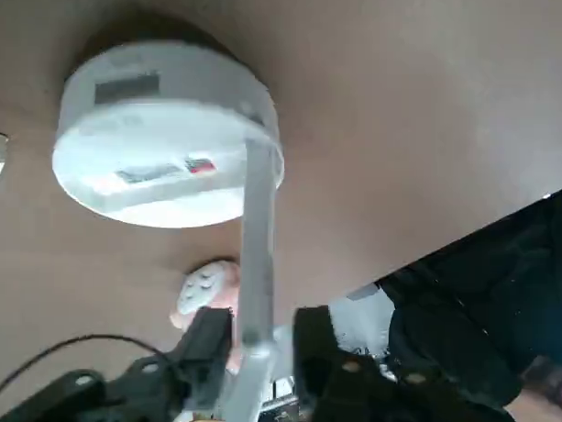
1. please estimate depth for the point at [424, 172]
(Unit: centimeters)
I'd estimate 32.5 cm.
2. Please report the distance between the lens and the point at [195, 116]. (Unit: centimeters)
The point at [195, 116] sits about 14.7 cm away.
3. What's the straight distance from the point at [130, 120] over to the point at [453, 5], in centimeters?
17.8 cm
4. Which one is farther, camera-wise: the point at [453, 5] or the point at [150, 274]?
Farther: the point at [150, 274]
